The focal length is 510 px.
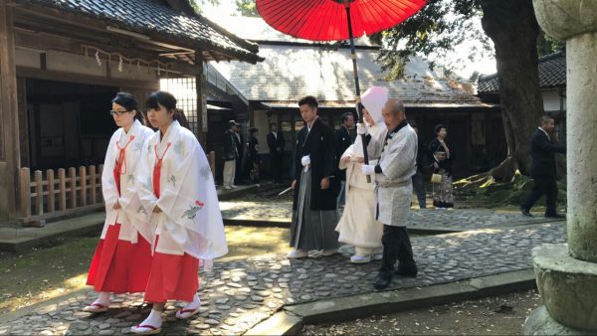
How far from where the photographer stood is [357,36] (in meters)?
5.50

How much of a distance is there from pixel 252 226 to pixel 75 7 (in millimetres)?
4605

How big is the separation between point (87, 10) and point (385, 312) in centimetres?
655

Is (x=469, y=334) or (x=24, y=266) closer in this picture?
(x=469, y=334)

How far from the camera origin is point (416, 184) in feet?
35.1

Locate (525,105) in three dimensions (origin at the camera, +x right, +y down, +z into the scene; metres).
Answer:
(6.15, -1.68, 13.80)

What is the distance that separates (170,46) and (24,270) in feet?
21.4

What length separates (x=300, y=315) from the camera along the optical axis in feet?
13.5

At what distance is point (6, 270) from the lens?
6.28 m

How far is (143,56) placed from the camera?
37.9ft

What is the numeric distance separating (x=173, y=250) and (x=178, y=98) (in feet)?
37.8

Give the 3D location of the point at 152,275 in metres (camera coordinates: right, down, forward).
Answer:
(-1.09, 0.81, 3.83)

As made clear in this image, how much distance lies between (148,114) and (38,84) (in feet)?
37.9

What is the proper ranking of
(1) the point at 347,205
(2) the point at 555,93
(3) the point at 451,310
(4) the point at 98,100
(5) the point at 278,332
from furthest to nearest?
(2) the point at 555,93 → (4) the point at 98,100 → (1) the point at 347,205 → (3) the point at 451,310 → (5) the point at 278,332

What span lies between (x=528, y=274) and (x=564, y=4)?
10.4ft

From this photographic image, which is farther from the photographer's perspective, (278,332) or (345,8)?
(345,8)

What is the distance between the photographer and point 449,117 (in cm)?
2070

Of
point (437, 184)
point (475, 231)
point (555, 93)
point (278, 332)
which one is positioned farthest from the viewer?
point (555, 93)

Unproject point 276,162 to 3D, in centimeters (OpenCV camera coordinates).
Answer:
(-80, -20, 1819)

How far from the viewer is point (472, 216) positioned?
9094mm

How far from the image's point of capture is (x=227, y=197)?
43.0 feet

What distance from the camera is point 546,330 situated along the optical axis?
9.32ft

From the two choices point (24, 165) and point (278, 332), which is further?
point (24, 165)
